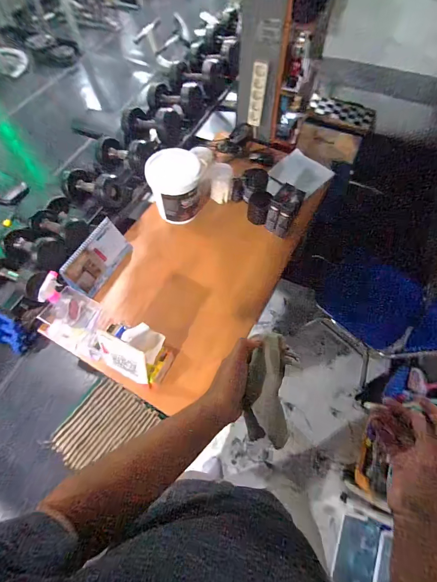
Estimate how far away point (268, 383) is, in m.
0.41
